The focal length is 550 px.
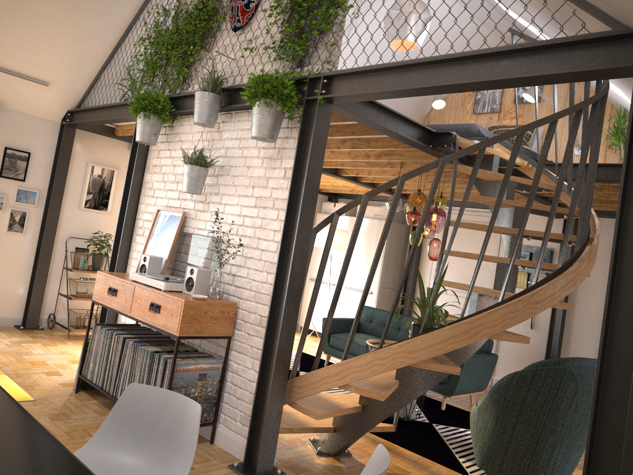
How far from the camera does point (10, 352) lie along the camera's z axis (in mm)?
5111

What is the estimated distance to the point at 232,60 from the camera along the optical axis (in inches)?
170

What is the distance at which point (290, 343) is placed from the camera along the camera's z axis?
341 cm

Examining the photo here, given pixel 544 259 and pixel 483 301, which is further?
pixel 544 259

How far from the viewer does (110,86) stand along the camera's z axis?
6185mm

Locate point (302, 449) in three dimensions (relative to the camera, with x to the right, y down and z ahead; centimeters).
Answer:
(-10, 167, 387)

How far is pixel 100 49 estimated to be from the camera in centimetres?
575

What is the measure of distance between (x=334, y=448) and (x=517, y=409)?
4.19ft

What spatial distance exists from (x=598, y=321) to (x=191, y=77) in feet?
17.7

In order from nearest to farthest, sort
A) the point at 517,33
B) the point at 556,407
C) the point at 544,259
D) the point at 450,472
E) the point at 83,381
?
the point at 556,407 → the point at 450,472 → the point at 83,381 → the point at 517,33 → the point at 544,259

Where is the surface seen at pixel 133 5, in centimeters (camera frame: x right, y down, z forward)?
(-183, -208, 546)

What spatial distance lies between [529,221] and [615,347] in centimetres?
545

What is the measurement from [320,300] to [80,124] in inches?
180

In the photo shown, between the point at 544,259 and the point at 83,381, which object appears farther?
the point at 544,259

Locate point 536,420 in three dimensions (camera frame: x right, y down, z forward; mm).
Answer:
(1477, 1384, 3670)

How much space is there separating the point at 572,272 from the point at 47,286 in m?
5.64

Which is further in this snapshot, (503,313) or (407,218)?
(407,218)

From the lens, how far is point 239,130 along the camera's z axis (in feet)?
13.5

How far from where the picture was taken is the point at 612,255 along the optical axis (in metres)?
2.15

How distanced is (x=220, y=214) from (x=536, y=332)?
4.83 meters

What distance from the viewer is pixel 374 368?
3163 millimetres

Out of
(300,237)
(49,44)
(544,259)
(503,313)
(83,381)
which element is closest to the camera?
(503,313)

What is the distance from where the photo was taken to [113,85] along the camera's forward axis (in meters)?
6.18
